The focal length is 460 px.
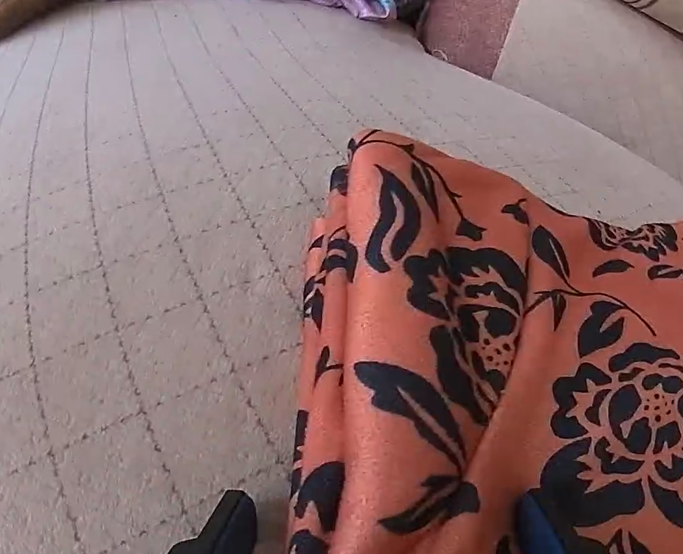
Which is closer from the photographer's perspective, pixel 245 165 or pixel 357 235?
pixel 357 235

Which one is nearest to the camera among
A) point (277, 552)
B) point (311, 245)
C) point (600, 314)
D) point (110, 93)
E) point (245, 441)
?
point (277, 552)

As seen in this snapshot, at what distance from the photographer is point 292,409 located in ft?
0.484

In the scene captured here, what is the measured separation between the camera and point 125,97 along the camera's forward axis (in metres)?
0.288

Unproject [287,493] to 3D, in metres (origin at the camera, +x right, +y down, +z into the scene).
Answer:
(-0.018, 0.065, 0.126)

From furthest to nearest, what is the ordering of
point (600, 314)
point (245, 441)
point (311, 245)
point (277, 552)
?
point (311, 245) → point (600, 314) → point (245, 441) → point (277, 552)

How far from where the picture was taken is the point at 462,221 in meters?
0.171

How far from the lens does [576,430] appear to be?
12.0 cm

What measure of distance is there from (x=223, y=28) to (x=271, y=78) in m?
0.135

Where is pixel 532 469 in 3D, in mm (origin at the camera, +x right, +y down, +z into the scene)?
(53, 52, 109)

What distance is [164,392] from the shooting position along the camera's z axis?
14.2 centimetres

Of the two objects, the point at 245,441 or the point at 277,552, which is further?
the point at 245,441

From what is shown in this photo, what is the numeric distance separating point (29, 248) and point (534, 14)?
563mm

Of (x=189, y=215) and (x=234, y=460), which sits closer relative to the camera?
(x=234, y=460)

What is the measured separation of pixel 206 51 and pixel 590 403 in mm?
396

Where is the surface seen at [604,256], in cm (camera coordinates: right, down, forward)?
(12.4, -1.6, 19.2)

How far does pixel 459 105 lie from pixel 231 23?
0.818 feet

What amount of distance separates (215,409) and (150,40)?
39.0 centimetres

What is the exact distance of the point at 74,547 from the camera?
98 millimetres

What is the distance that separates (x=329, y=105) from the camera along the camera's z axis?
319 millimetres

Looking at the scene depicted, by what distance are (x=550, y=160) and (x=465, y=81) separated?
155mm

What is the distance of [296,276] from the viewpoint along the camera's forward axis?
0.192 meters

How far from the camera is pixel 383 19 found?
477 millimetres
